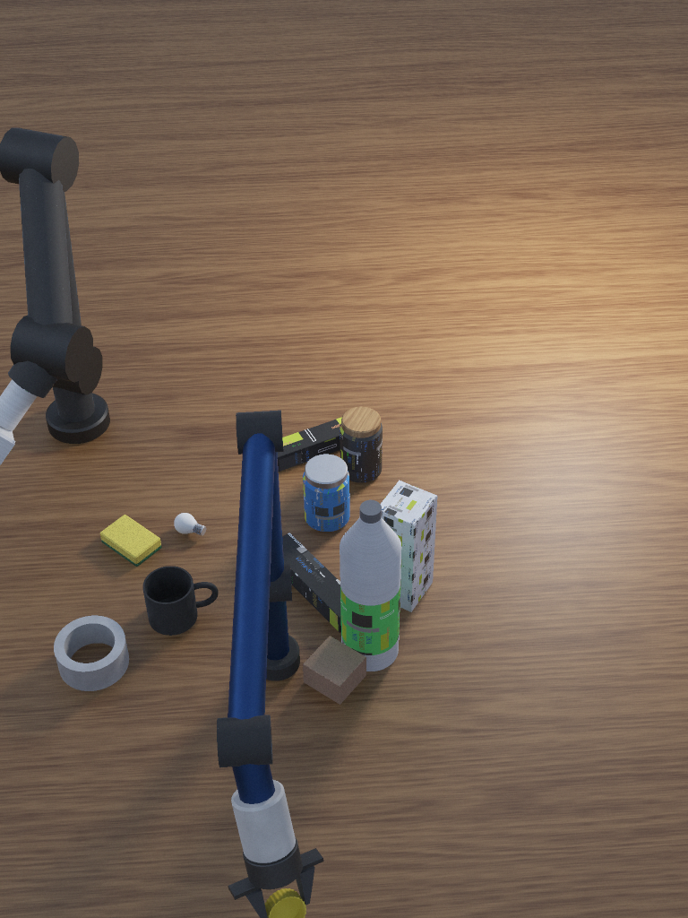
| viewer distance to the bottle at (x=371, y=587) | 1.81 m |
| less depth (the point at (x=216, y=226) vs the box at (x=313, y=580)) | the box at (x=313, y=580) |
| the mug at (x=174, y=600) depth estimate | 2.04 m |
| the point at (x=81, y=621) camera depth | 1.96 m |
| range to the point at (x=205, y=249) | 2.76 m |
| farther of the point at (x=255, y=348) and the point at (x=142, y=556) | the point at (x=255, y=348) |
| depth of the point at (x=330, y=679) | 1.87 m |
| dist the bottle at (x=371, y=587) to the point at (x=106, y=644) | 0.46 m |
